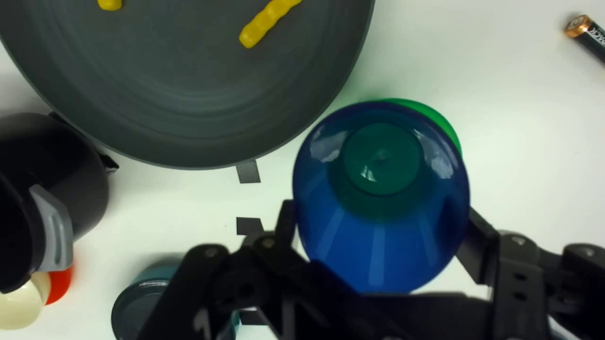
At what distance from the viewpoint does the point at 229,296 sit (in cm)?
11.3

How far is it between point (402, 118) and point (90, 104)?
0.229 metres

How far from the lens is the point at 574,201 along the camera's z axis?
0.276m

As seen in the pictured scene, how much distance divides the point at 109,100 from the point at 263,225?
0.156m

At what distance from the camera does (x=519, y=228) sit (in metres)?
0.288

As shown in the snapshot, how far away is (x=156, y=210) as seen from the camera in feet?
0.998

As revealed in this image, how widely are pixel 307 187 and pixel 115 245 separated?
249mm

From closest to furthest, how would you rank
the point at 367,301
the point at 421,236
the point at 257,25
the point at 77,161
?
1. the point at 367,301
2. the point at 421,236
3. the point at 257,25
4. the point at 77,161

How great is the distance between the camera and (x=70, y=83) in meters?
0.253

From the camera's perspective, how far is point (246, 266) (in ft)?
0.374

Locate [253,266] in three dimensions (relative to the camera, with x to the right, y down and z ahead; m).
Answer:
(-0.017, 0.032, 0.114)

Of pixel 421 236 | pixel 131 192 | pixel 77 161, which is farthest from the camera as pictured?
pixel 131 192

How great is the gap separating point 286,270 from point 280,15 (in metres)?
0.188

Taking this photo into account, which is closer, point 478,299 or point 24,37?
point 478,299

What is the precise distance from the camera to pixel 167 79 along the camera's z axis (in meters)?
0.260

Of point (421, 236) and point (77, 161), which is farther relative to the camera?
point (77, 161)

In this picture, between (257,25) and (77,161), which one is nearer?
(257,25)

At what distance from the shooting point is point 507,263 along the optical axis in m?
0.099

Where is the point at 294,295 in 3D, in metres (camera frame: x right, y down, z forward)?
(-0.002, 0.034, 0.094)

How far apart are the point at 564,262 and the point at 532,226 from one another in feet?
0.667

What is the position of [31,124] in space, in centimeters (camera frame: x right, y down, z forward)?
(-19.8, -3.3, 25.2)

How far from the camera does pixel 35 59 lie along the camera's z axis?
243 mm

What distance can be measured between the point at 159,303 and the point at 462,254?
115 millimetres
